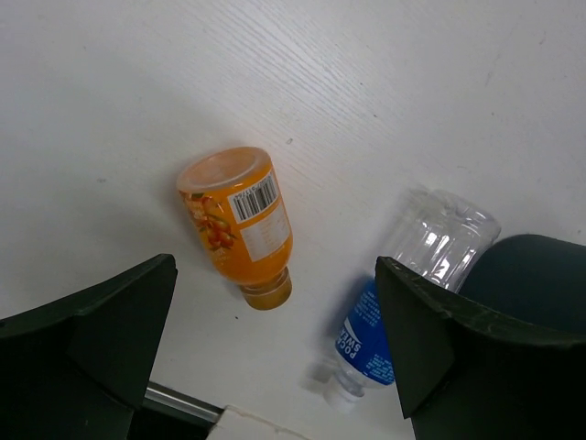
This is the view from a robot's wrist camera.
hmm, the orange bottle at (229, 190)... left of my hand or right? left
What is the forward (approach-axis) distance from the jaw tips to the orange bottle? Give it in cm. 6.4cm in the pointing direction.
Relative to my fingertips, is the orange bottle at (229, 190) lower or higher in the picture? In the picture, the orange bottle at (229, 190) appears higher than the fingertips.
